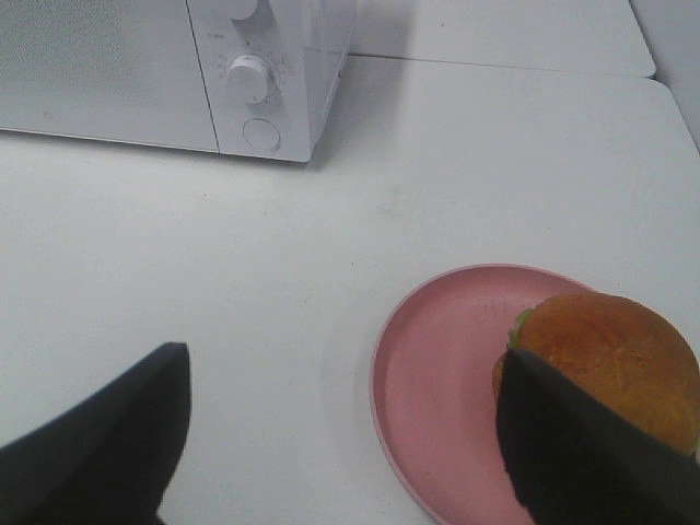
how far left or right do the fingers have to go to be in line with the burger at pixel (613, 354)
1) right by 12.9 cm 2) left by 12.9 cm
1
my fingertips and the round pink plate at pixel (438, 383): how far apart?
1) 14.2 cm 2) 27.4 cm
2
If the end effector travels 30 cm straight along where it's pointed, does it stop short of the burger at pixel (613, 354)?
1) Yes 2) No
2
